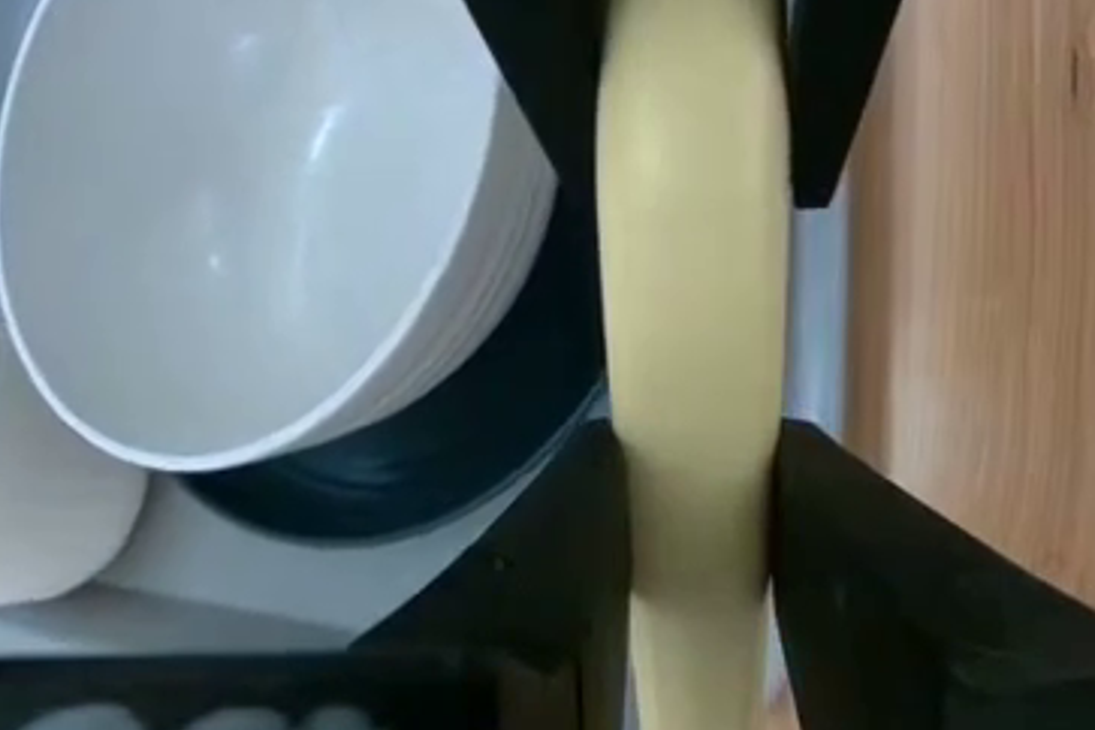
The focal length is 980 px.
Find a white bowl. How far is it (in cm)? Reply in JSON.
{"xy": [272, 200], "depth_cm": 27.4}
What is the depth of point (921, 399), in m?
0.214
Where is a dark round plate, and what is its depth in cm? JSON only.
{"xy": [381, 484], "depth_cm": 25.1}
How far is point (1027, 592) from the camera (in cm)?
6.9
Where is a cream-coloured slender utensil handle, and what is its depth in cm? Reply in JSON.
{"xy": [695, 206], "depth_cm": 9.4}
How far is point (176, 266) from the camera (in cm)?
25.9
